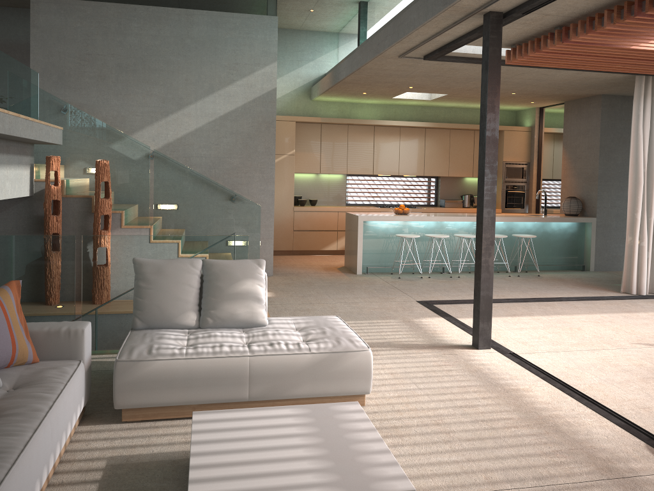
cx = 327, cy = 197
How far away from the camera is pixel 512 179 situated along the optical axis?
11.3m

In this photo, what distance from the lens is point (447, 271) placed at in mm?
9104

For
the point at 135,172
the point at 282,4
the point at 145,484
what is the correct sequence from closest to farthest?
the point at 145,484, the point at 135,172, the point at 282,4

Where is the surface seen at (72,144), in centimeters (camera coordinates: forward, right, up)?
(646, -291, 62)

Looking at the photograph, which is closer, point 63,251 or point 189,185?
point 63,251

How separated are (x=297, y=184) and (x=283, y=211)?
868mm

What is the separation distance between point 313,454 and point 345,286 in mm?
5123

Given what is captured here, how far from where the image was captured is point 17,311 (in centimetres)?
320

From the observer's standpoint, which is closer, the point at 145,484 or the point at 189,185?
the point at 145,484

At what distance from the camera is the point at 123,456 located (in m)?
2.98

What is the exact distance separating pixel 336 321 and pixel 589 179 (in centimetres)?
701

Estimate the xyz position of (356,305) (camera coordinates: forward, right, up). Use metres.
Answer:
(6.55, 0.34, -1.25)

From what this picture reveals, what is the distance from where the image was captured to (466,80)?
8.32 metres

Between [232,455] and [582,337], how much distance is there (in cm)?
418

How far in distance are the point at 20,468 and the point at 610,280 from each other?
27.8 feet

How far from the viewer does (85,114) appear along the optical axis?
21.2ft

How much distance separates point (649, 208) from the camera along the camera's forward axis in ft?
24.9

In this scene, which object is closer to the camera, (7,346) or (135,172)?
(7,346)

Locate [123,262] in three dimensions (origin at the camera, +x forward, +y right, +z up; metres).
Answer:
(4.61, -1.66, -0.52)

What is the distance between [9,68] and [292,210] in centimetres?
586

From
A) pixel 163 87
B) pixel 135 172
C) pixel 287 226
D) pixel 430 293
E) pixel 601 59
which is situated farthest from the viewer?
pixel 287 226

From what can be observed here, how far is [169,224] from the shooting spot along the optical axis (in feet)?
22.0

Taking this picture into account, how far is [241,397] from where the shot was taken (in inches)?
136
